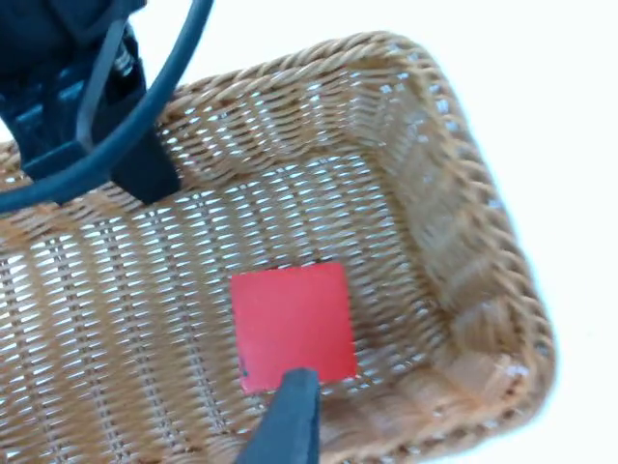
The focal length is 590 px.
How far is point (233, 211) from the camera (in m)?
0.420
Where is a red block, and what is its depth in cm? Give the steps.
Location: (291, 311)
Edge pixels: (236, 334), (349, 320)
Size in pixels = √((349 − 236)² + (334 − 320)²) = 114 px
Real size ≈ 4.9 cm
Depth = focal length × real size ÷ size in pixels = 590 × 4.9 ÷ 114 = 25.4 cm
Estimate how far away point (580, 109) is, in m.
0.493
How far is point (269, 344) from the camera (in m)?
0.253
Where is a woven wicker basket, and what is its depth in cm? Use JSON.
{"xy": [326, 152], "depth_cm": 41.3}
